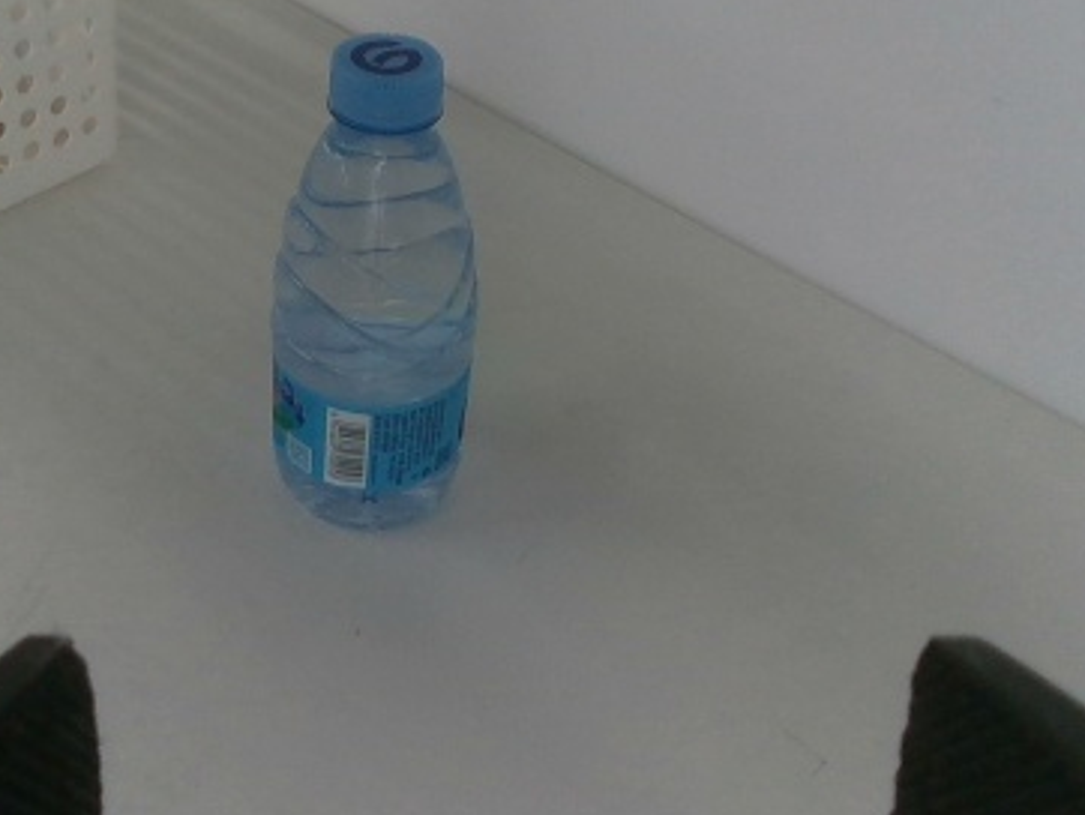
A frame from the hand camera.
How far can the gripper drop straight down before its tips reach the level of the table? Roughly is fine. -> ~25 cm
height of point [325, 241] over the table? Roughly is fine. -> ~11 cm
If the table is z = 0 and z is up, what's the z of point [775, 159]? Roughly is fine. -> ~5 cm
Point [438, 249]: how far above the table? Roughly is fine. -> ~11 cm
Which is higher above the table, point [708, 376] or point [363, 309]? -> Point [363, 309]
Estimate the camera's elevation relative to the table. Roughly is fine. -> ~35 cm
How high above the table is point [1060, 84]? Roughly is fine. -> ~12 cm
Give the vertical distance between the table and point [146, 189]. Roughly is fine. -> ~0 cm
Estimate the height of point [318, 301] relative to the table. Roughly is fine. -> ~9 cm
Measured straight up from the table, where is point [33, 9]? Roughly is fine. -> ~10 cm
